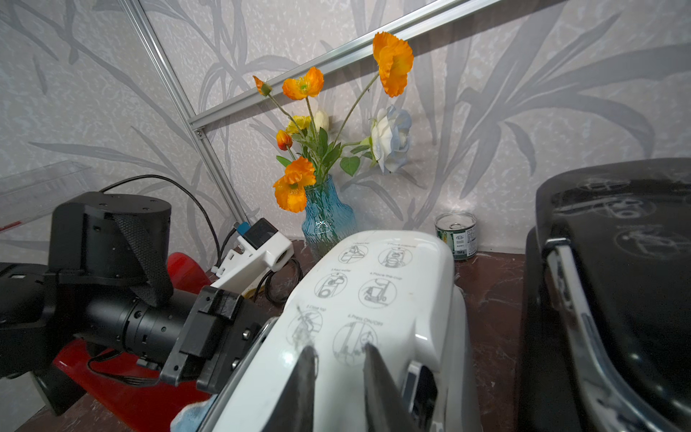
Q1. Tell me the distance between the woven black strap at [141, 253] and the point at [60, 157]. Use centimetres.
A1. 61.8 centimetres.

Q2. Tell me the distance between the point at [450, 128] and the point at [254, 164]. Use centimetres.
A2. 55.1 centimetres.

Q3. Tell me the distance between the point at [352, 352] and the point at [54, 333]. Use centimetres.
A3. 22.6 centimetres.

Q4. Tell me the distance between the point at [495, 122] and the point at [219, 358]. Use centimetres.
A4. 48.6 centimetres.

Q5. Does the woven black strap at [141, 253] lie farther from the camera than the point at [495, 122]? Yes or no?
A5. No.

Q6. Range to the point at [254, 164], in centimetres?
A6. 74.4 centimetres.

